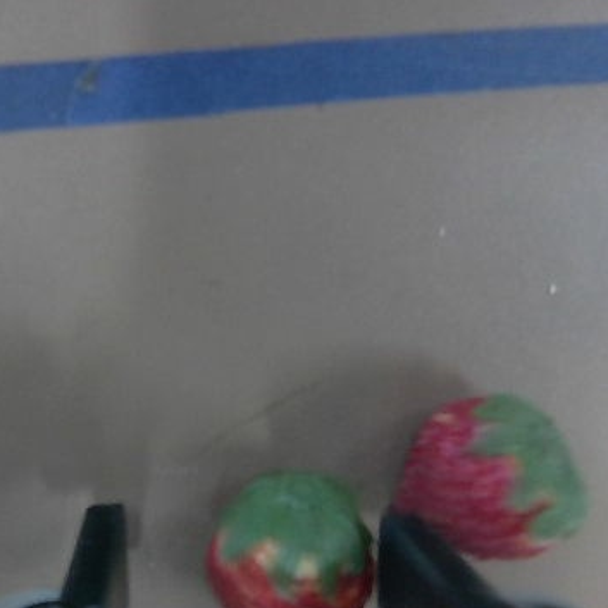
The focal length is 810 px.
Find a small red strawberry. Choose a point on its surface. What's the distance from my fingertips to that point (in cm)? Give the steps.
Where the fingertips would meet: at (256, 549), depth ≈ 15.9 cm
Small red strawberry: at (290, 553), depth ≈ 13.9 cm
Ahead = object depth - fingertip depth = 13.9 - 15.9 = -2.0 cm
Right of the fingertips ≈ 0.4 cm
Down from the fingertips ≈ -0.4 cm
Straight-line distance = √(ahead² + right² + down²) = √((-2.0)² + 0.4² + (-0.4)²) = 2.1 cm
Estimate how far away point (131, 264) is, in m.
0.139
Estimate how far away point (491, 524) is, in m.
0.142
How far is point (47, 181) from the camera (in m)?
0.130
